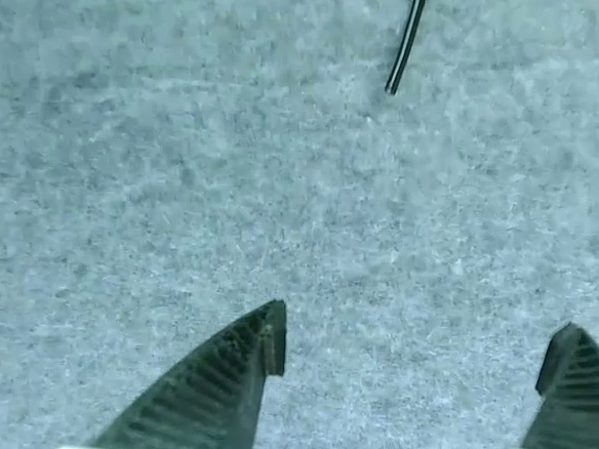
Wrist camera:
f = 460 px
* **the point at column 71, row 368 distance from viewpoint (cm):** 21.4
* **distance from the point at column 426, row 404 to the point at column 169, row 247 (cm):** 13.1
* **sensor-to-point at column 149, row 240 distance (cm):** 20.6
* **farther item, the point at column 426, row 404 vs the point at column 254, row 345:** point at column 426, row 404
* **camera range to the point at column 169, row 247 (cm):** 20.5
* **the point at column 561, row 151 depth (cm):** 18.6
